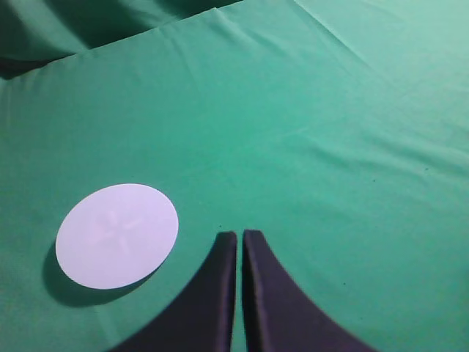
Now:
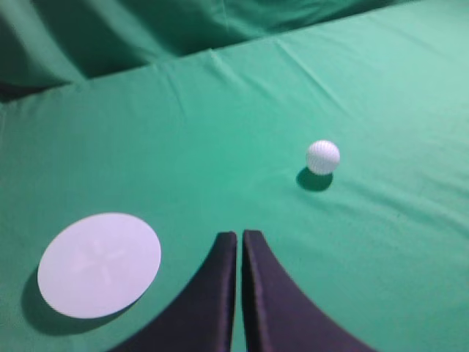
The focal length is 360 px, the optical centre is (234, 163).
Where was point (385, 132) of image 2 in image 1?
[408, 81]
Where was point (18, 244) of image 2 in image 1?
[34, 219]
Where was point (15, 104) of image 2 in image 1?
[18, 79]
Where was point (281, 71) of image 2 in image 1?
[292, 25]
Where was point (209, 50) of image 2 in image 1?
[214, 8]
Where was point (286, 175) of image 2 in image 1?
[303, 134]
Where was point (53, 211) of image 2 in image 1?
[66, 185]
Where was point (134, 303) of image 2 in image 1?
[154, 272]
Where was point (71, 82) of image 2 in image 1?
[74, 53]
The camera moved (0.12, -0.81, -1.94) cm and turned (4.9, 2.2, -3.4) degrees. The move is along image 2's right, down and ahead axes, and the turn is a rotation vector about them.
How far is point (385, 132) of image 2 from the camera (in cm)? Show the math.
In image 1: (408, 81)
Lens distortion: small
With the camera's turn undone = (408, 81) rotated by (-4.9, -2.2, 3.4) degrees = (392, 124)
Disparity in y = 124 - 132 = -8 px, too small to triangulate
Estimated depth ≈ 48.6 cm
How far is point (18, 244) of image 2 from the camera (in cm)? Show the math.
In image 1: (34, 219)
Lens distortion: small
With the camera's turn undone = (34, 219) rotated by (-4.9, -2.2, 3.4) degrees = (8, 240)
Disparity in x = 8 - 18 = -10 px
Pixels from centre = 8 - 234 = -226 px
Depth = (focal length · move right - pixels from centre · move ahead) / disparity = (360 · 0.12 - (-226) · (-1.94)) / (-10) = (43.2 - 438.44) / (-10) = -395.24 / (-10) = 39.5 cm
